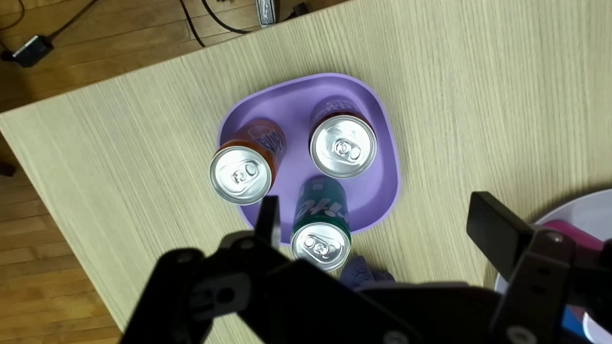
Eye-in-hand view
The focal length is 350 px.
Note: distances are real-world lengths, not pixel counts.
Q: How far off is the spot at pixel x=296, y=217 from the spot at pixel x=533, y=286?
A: 26.8 centimetres
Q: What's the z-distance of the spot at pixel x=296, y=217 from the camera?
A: 34.2 centimetres
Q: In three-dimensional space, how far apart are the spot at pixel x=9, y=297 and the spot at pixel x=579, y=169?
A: 188.2 centimetres
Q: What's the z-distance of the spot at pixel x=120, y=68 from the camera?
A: 111.2 centimetres
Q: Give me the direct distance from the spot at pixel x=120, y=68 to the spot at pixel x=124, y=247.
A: 85.7 centimetres
